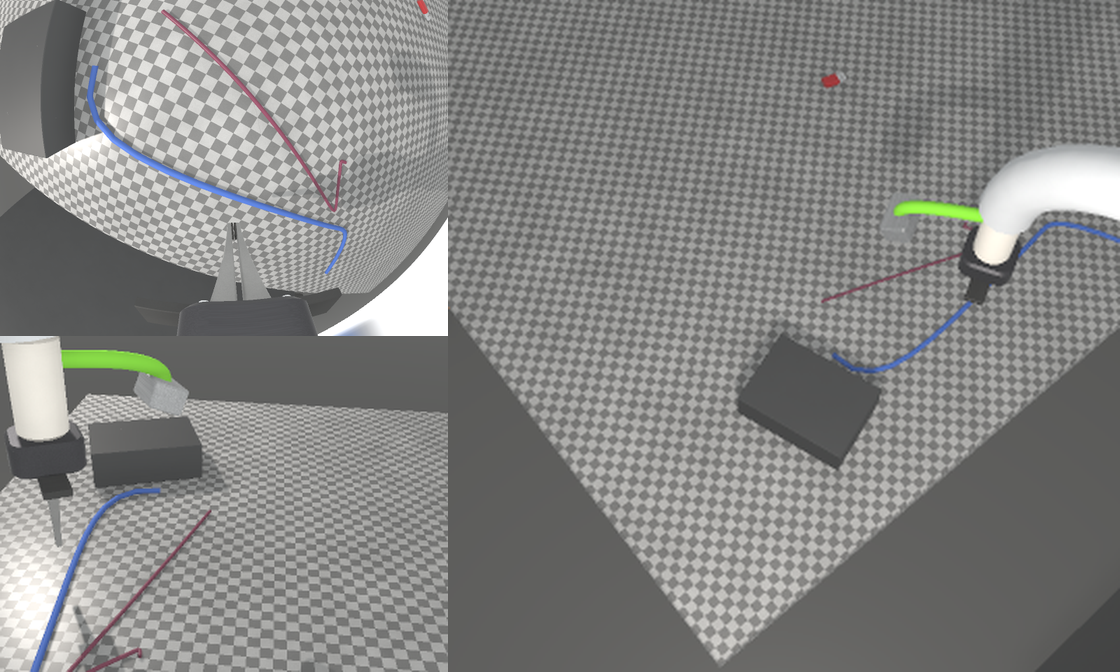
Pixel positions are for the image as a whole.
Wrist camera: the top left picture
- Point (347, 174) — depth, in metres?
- Depth: 0.177 m.
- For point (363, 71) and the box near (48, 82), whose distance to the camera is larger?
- Point (363, 71), I'd say.
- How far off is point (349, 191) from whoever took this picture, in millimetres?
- The camera is 186 mm from point (349, 191).
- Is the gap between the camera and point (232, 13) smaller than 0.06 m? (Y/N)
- N
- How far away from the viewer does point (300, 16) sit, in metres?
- It's 0.113 m away.
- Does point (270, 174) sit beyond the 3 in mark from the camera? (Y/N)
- Y
